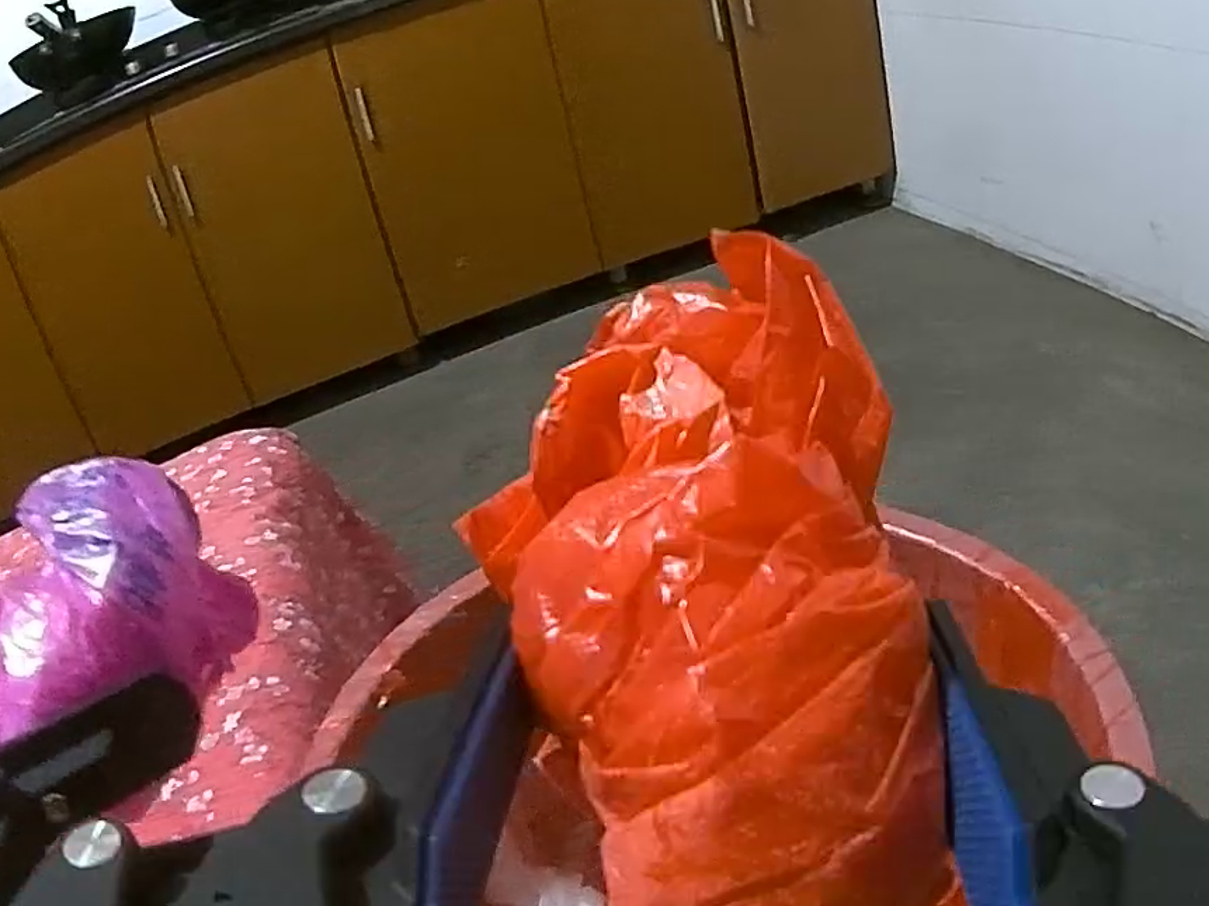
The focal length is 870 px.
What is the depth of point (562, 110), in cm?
161.7
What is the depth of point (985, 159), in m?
1.677
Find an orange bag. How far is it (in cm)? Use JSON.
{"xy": [718, 628], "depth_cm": 9.1}
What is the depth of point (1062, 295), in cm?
152.5
